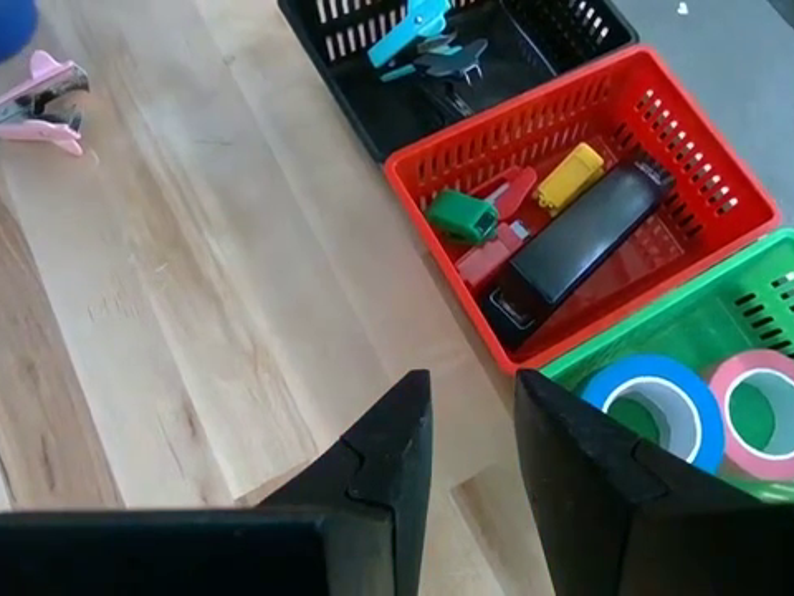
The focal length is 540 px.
Q1. Please state how far the pink roll @ (791, 456) has to travel left/right, up/down and forward/back, in directions relative to the camera, to get to the blue roll @ (647, 378). Report lengths in centimeters.
A1. left: 7.1 centimeters, up: 3.7 centimeters and back: 1.6 centimeters

Q2. Taking the small pink staple remover as the reference point, is the blue roll @ (647, 378) to the right or to the left in the picture?
A2. right

Q3. Is the red basket @ (619, 106) within reach for the gripper fingertips if they can only go 10 centimeters in a straight line?
A3. no

Q4. If the gripper moves 9 centimeters straight forward, do its fingertips overshoot the position level with the small pink staple remover?
A4. no

Q5. To get to the small pink staple remover, does the pink roll @ (791, 456) need to travel up or down in the frame?
A5. up

